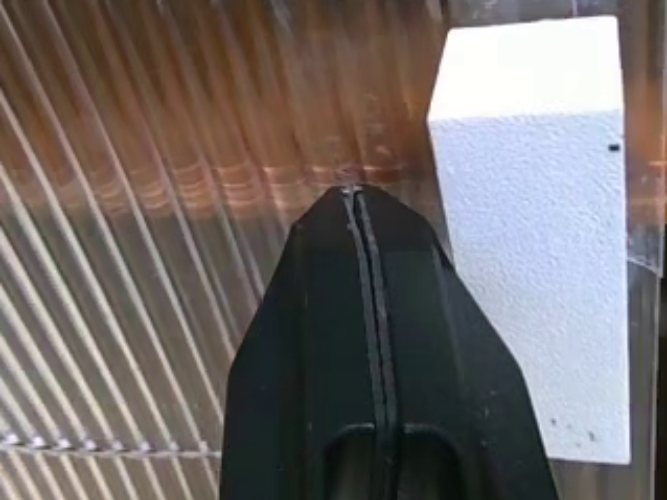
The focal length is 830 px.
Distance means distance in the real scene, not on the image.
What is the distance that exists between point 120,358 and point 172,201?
55 mm

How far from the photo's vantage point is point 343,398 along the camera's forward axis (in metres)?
0.074

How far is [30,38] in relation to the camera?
0.137 metres

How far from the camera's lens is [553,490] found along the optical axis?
0.071 metres

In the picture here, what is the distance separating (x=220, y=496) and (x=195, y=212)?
9.2 centimetres

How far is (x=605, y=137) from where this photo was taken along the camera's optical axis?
0.089m

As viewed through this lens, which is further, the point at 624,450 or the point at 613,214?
the point at 624,450

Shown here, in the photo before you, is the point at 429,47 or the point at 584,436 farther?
the point at 584,436

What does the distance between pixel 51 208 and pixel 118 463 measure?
0.090 meters

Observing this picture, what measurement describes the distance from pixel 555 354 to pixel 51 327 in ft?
0.423

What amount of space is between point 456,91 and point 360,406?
4.1 centimetres

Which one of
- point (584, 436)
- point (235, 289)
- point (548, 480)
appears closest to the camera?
point (548, 480)

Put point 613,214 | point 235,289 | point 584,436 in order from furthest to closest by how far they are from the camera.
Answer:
point 235,289
point 584,436
point 613,214

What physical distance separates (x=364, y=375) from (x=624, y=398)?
0.049m

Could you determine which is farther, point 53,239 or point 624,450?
point 53,239

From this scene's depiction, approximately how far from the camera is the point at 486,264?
0.325 feet

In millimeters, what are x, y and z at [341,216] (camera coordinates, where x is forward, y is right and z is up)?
(106, 1, 5)

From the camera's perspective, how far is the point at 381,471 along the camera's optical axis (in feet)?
0.235

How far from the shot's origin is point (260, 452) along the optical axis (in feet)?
0.233

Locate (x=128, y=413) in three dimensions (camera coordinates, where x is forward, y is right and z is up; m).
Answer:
(0.208, -0.052, -0.040)

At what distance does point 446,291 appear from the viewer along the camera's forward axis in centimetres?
9.1

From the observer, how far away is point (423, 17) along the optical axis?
89mm

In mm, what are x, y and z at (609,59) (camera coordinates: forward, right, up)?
(94, 31, 22)
